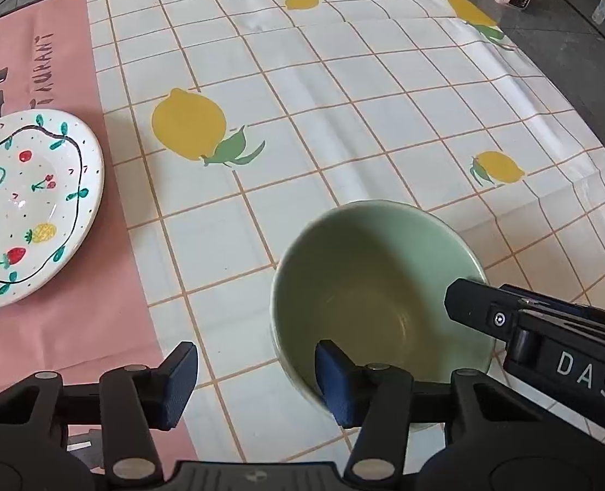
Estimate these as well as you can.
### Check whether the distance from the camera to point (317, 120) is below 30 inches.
Yes

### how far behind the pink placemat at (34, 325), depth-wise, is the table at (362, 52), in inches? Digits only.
5.0

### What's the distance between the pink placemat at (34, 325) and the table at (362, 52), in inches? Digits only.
12.2

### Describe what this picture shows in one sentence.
A black gripper reaches over a pale green container on a checked cloth printed with lemons, with a white plate painted with fruit on a pink area to the left.

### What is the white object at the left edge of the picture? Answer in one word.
Plate

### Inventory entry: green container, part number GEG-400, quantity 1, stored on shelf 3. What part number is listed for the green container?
GEG-400

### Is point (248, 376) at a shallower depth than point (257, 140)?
Yes

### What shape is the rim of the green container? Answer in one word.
Round

